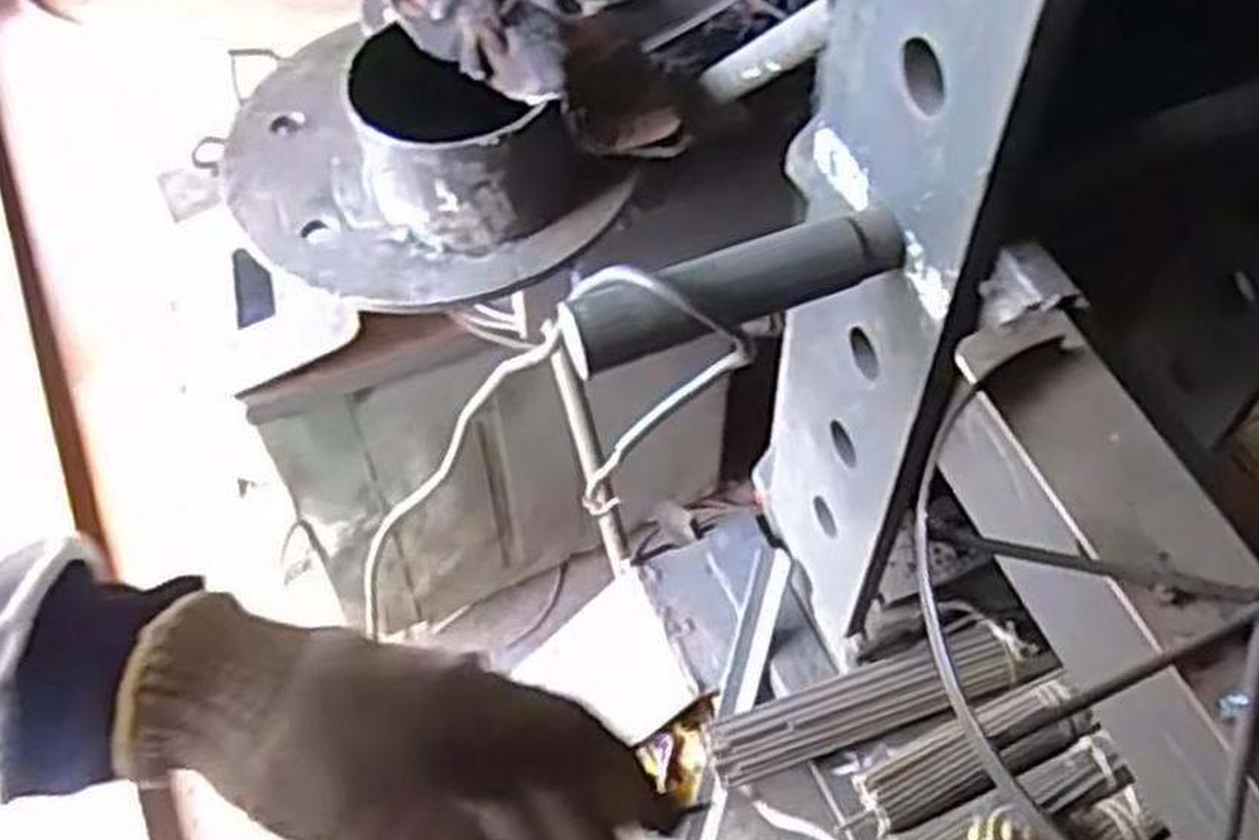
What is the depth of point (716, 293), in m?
0.492
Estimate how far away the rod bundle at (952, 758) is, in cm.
88.0
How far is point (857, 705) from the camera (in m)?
0.893
